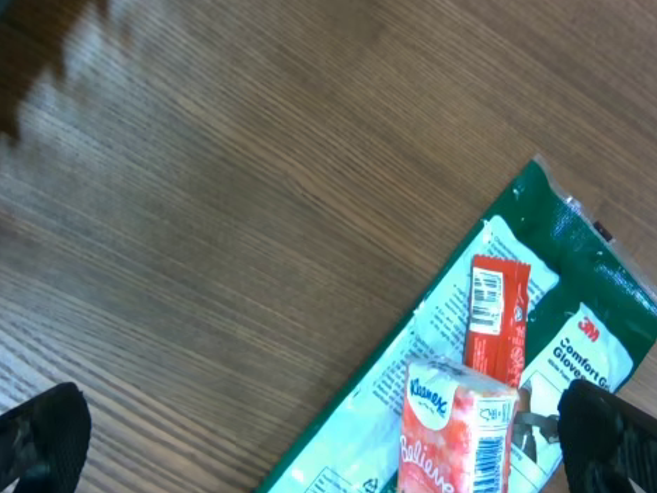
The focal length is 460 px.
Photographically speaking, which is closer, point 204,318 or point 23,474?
point 23,474

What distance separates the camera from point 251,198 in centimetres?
22.9

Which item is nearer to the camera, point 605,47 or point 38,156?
point 38,156

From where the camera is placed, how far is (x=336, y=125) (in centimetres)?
23.8

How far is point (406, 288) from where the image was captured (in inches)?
9.74

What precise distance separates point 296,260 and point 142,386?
0.10 m

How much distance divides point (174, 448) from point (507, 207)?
21.7 cm

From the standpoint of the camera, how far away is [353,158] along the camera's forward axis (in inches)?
9.45

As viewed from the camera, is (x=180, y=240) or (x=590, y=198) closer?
(x=180, y=240)

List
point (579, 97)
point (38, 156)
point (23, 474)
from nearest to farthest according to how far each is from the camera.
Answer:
1. point (23, 474)
2. point (38, 156)
3. point (579, 97)

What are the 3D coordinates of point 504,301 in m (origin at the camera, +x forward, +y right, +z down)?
(0.233, 0.090, 0.028)

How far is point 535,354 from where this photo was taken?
249 millimetres

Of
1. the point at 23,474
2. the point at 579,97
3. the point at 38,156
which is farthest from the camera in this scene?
the point at 579,97

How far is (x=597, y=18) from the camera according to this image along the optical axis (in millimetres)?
270

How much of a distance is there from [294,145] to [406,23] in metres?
0.09

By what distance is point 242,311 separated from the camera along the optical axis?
0.23 meters

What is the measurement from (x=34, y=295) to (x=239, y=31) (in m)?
0.16

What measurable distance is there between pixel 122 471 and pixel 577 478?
0.21m

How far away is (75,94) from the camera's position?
21.2 centimetres

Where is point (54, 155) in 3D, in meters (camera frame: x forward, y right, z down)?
(0.210, -0.128, -0.042)

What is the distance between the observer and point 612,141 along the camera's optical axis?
0.900 ft

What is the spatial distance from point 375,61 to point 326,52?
0.03 metres

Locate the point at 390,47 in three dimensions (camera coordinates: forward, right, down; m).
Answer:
(0.244, 0.033, -0.107)
